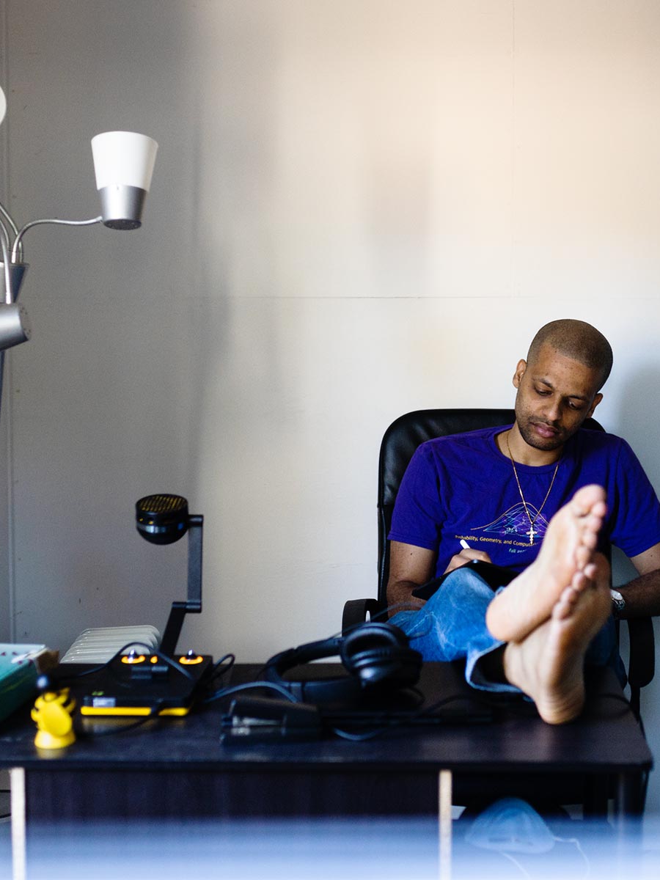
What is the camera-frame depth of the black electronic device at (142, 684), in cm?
149.0
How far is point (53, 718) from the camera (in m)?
1.333
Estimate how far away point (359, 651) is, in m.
1.471
